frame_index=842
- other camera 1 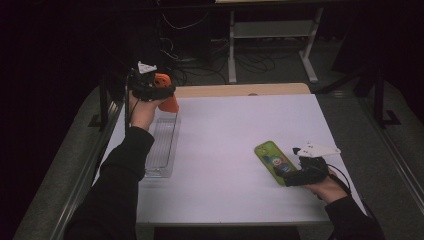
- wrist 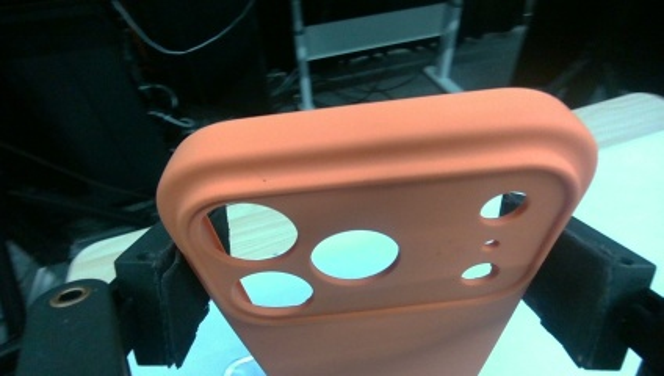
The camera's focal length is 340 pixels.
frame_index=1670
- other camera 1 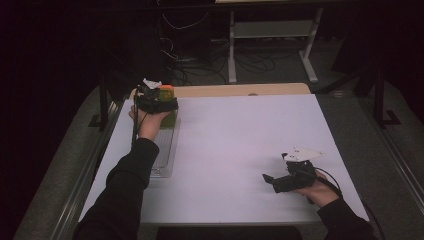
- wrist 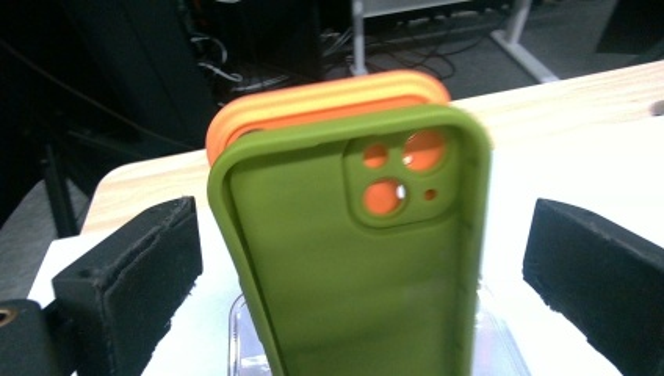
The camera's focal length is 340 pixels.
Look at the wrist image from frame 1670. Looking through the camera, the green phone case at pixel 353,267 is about 11.4 centimeters away.
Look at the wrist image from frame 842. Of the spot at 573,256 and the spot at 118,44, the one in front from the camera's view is the spot at 573,256.
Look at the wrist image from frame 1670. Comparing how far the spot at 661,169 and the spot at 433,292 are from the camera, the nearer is the spot at 433,292.
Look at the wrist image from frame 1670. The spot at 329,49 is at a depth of 183.6 centimeters.
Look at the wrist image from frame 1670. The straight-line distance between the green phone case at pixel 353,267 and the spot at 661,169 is 27.6 centimeters.
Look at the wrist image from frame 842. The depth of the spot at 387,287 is 7.5 centimeters.
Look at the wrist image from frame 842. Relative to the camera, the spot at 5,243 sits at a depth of 91.8 centimeters.
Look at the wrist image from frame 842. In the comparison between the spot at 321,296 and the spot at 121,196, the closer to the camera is the spot at 321,296.
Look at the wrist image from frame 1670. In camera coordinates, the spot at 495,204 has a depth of 24.5 centimeters.
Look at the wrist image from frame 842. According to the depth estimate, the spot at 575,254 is 7.2 centimeters from the camera.
